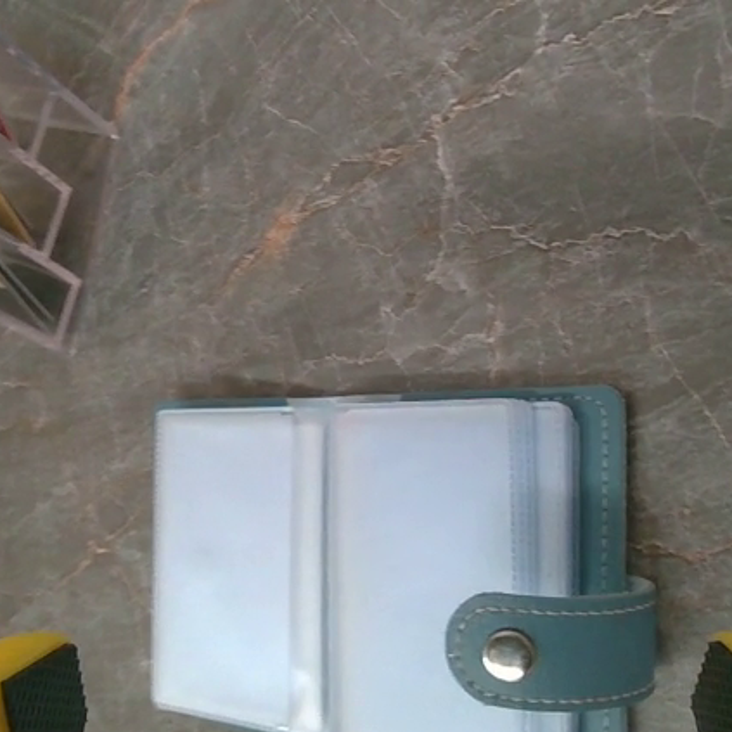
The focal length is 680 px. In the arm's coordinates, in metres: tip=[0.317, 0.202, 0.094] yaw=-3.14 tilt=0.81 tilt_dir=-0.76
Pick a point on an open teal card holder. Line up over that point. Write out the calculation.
Open teal card holder: pixel (414, 571)
Spot straight below the gripper: (525, 608)
Gap right in the image ≈ -0.042 m
Gap up in the image ≈ -0.001 m
Image right, in the arm's axes = (cos(yaw), sin(yaw)) = (cos(-3.14), sin(-3.14)) = (-1.000, -0.002)
Image up, in the arm's axes = (-sin(yaw), cos(yaw)) = (0.002, -1.000)
Move = gap right · image right + gap up · image up = -0.042 · (-1.000, -0.002) + (-0.001) · (0.002, -1.000) = (0.042, 0.001) m
Target = tip + move = (0.317, 0.202) + (0.042, 0.001) = (0.359, 0.203) m
Distance to move = √(0.042² + 0.001²) = 0.042 m
Lined up before moving (within 0.02 m)? 0.042 ≥ 0.02, so no
